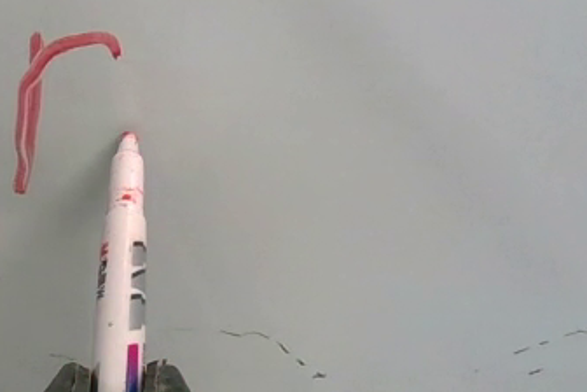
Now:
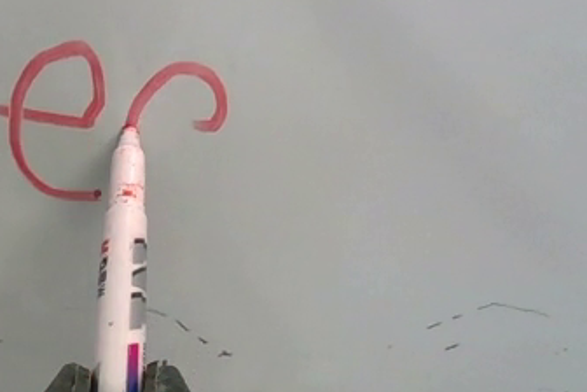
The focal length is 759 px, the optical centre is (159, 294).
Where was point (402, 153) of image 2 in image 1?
[513, 186]
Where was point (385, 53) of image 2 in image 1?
[508, 94]
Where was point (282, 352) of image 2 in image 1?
[375, 373]
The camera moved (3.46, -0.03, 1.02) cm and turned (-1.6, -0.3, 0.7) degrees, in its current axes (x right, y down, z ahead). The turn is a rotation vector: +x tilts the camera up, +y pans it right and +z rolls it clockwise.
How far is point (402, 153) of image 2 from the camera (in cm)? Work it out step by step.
Same point in image 1: (513, 186)
Lens distortion: small
Without the rotation = (513, 186) rotated by (1.6, 0.3, -0.7) degrees = (518, 160)
Shift in x = 518 - 402 = 116 px
Pixels from centre = 518 - 159 = 359 px
Depth = (focal length * move right - pixels from centre * move ahead) / shift = (759 * 3.46 - 359 * 1.02) / 116 = (2626.14 - 366.18) / 116 = 2259.96 / 116 = 19.5 cm
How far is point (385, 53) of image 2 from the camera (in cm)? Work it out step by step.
Same point in image 1: (508, 94)
Lens distortion: small
Without the rotation = (508, 94) rotated by (1.6, 0.3, -0.7) degrees = (513, 66)
Shift in x = 513 - 385 = 128 px
Pixels from centre = 513 - 159 = 354 px
Depth = (focal length * move right - pixels from centre * move ahead) / shift = (759 * 3.46 - 354 * 1.02) / 128 = (2626.14 - 361.08) / 128 = 2265.06 / 128 = 17.7 cm
